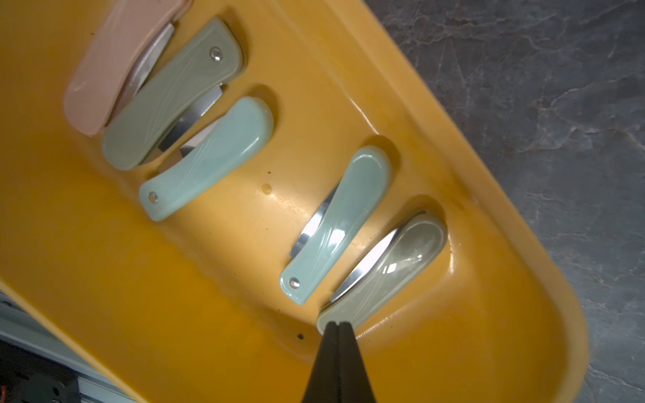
(1) How far is the grey-green fruit knife near (392, 264) away from the pink knife near (116, 62), in inches? Digits only.
Solution: 6.8
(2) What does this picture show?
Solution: It shows several small folding knives with pastel handles lying in a yellow-orange tray, with a dark gripper tip at the bottom edge.
(3) How far back from the lens is the grey-green fruit knife near (392, 264), in inches? Digits only.
Solution: 5.1
(4) Range to the spot at pixel (407, 212), in inches? Digits only.
Solution: 5.1
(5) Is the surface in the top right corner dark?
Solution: Yes, it is a dark grey surface with lighter, marble-like veins.
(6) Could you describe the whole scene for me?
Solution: A yellow-orange tray holds five small folding knives with glossy handles, one pink and the others in shades of green and blue-green. Three lie close together at the upper left and two lie side by side nearer the middle, all with some blade showing. The tray rests on a dark grey veined surface, and the dark tip of a gripper points in from the bottom edge.
